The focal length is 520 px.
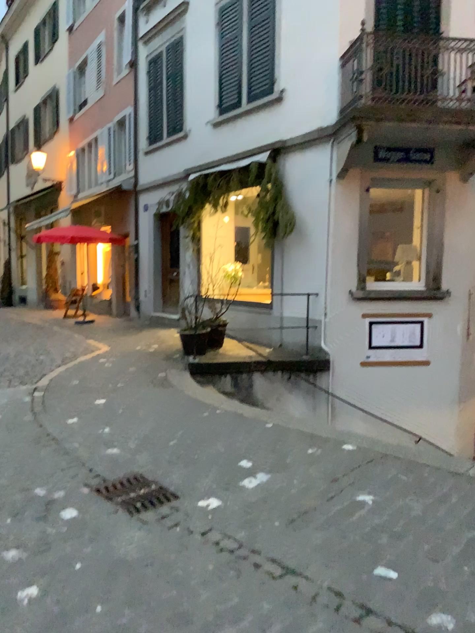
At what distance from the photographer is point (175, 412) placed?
187 inches

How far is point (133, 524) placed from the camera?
2889 millimetres

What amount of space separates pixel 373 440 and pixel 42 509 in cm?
243

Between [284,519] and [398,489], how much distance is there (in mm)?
791

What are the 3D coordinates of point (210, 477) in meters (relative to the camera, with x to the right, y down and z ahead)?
(-0.18, 1.12, 3.50)

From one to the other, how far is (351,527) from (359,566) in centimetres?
35

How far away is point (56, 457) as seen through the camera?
3814mm

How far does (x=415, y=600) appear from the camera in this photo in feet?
7.27

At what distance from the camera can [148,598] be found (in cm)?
223

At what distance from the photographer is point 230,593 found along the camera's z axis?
2277 mm

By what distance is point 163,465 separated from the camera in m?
3.71

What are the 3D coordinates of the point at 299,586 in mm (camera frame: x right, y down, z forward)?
(279, 1229, 2328)

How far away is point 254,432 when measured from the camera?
4270 mm

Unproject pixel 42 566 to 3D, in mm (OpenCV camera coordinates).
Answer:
(-905, 1195, 2438)

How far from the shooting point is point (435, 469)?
3.50 m
